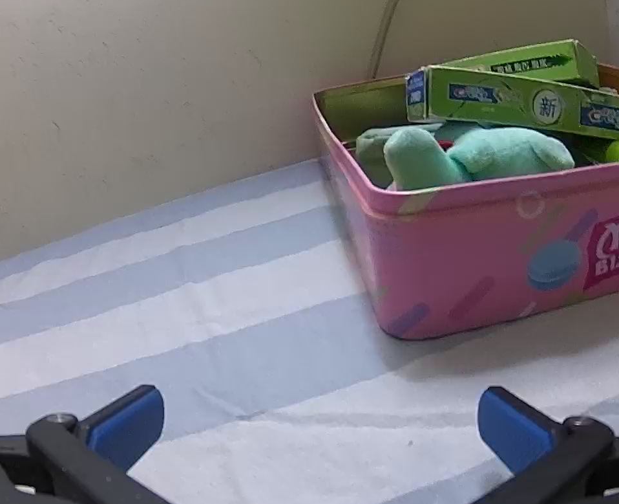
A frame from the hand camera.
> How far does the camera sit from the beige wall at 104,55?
37.0cm
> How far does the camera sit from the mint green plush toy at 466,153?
23.2cm
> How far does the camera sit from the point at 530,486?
6.7cm
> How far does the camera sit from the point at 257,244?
31.8cm
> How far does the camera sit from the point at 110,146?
40.5cm
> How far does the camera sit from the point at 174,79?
39.9cm
